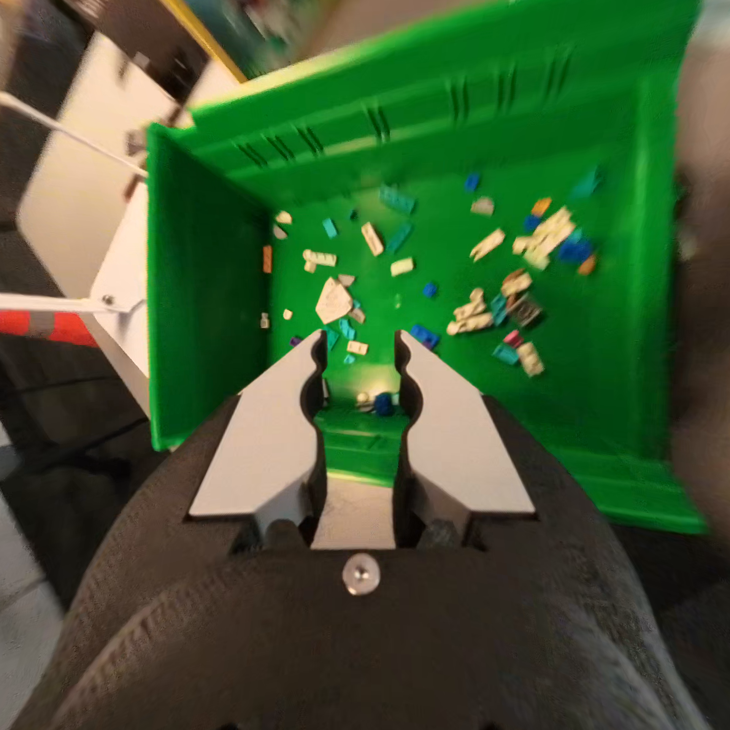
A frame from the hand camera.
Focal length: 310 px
Pixel (693, 485) and pixel (41, 396): which one is nearer to the camera? -> Pixel (693, 485).
what's the real distance pixel (337, 288) to pixel (560, 521) -> 22 centimeters.
70 centimeters: is pixel (5, 617) farther than that from the camera? Reply YES or NO. -> YES.
Estimate the camera's range to pixel (560, 521). -> 6 centimeters.
Can you tell me which is farther away, pixel (4, 103) or pixel (492, 400)? -> Pixel (4, 103).
Now find how far pixel (693, 485) is from pixel (41, 396). -> 234 centimeters.
Measure pixel (492, 400) to pixel (5, 617), straight line. -> 267 centimeters.
Please report the distance between the lens and pixel (337, 288). -> 25 centimeters.
